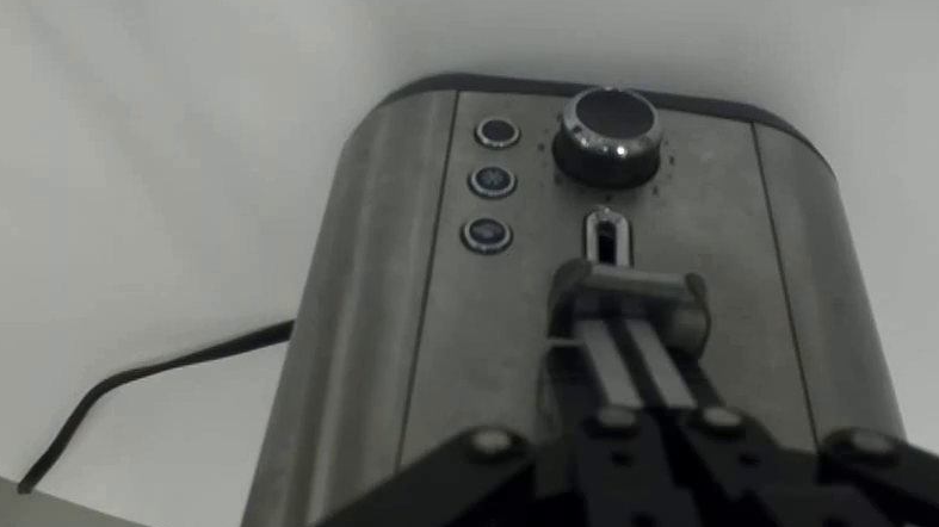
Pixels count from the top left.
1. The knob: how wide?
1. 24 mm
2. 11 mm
1
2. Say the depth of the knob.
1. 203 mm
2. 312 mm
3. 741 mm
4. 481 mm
1
